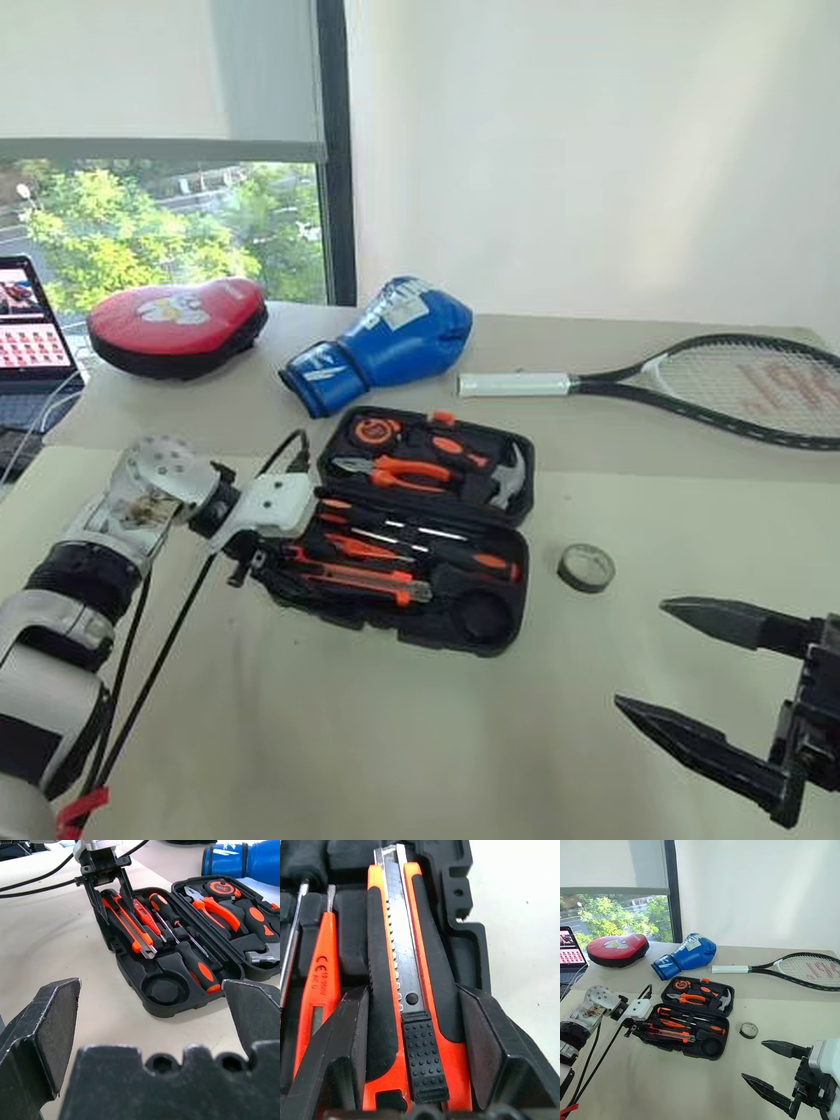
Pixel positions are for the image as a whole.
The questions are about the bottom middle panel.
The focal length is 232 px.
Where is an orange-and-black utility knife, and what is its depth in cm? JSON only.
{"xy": [397, 951], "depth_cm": 10.8}
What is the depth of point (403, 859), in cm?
12.4
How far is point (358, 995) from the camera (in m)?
0.090
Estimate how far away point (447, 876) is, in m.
0.114
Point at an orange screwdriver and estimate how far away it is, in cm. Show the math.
Pixel: (317, 986)
Endpoints: (306, 980), (340, 988)
Size in the image = √((340 - 306)² + (988 - 980)²) = 35 px
Real size ≈ 1.5 cm
Distance = focal length · real size / size in the image = 232 · 1.5 / 35 = 9.9 cm
